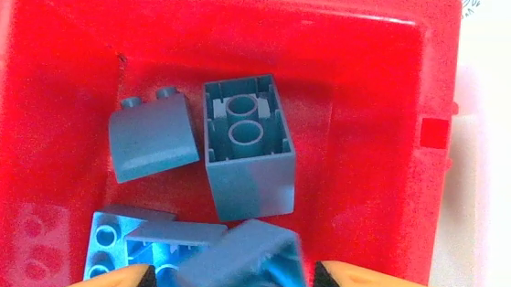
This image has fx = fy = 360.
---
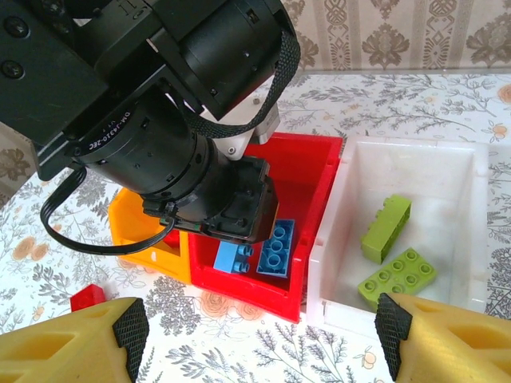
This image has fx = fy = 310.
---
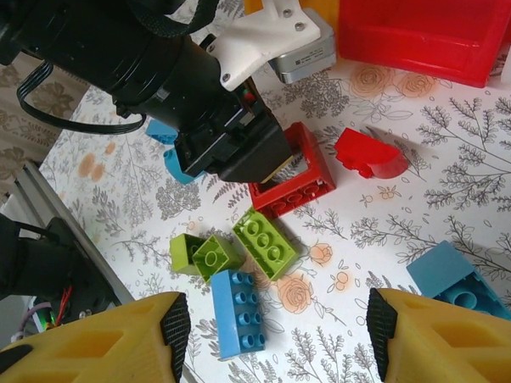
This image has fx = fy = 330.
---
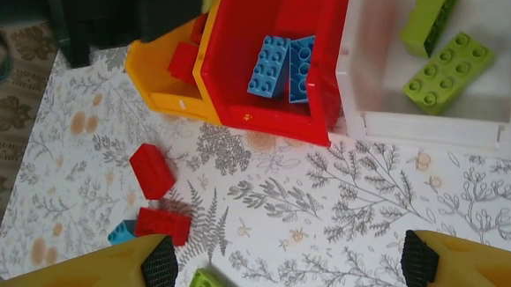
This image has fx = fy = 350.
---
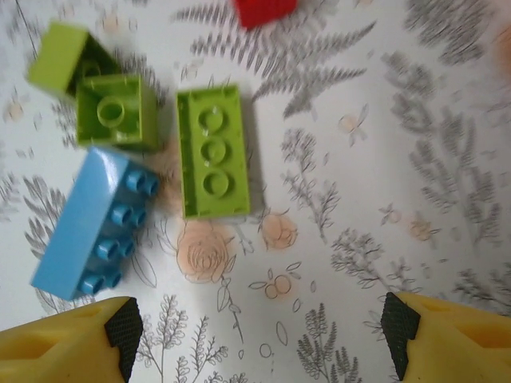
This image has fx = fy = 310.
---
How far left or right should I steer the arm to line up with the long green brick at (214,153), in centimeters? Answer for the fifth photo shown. left 2.2 centimeters
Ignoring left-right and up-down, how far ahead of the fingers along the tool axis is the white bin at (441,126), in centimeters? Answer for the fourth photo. 14.2 centimeters
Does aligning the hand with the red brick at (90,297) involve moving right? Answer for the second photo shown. no
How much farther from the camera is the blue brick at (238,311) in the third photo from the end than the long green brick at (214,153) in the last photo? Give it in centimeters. 10.3 centimeters
